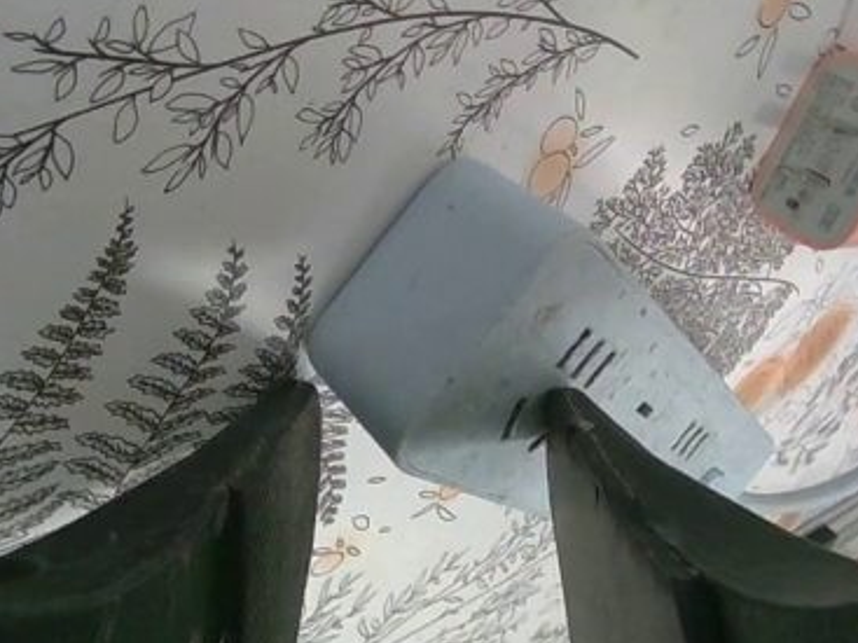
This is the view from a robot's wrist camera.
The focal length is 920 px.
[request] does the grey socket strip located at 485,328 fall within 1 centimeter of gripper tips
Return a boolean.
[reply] False
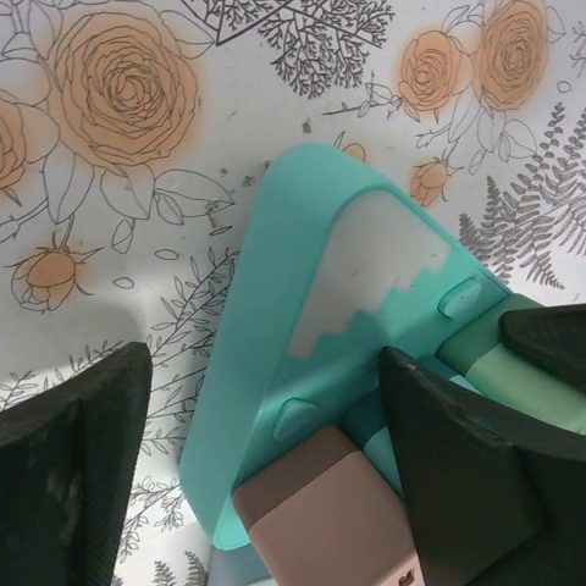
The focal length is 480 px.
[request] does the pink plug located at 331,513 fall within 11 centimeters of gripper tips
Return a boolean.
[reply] True
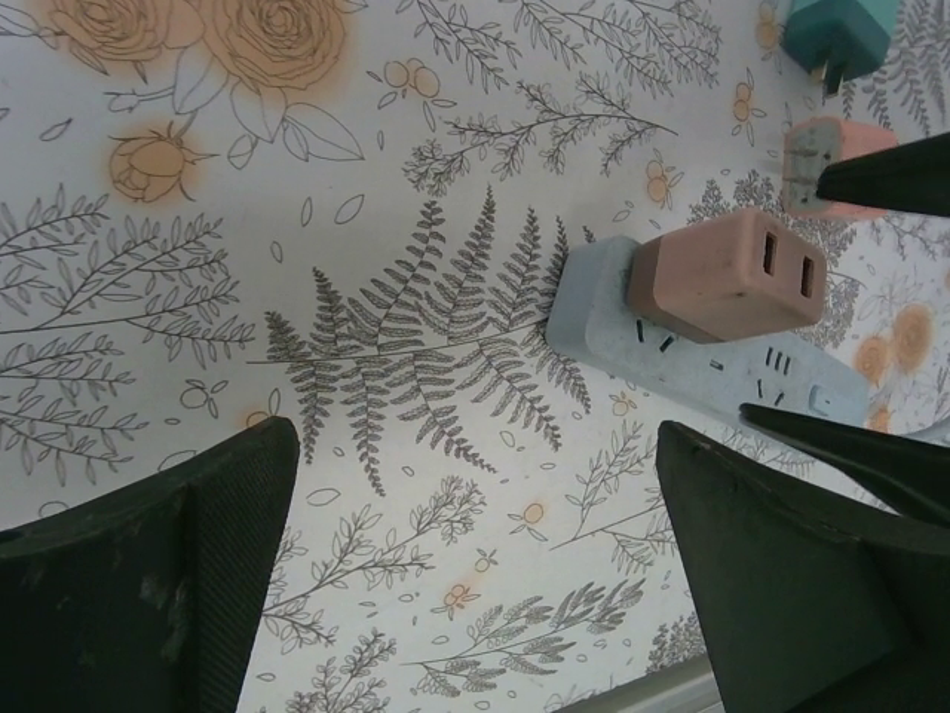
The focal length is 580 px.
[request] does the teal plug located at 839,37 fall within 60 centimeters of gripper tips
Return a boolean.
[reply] True
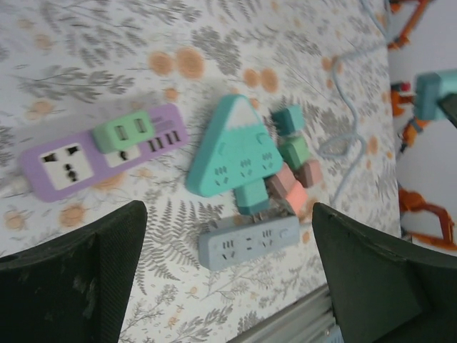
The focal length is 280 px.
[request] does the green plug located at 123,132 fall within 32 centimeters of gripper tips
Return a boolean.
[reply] True
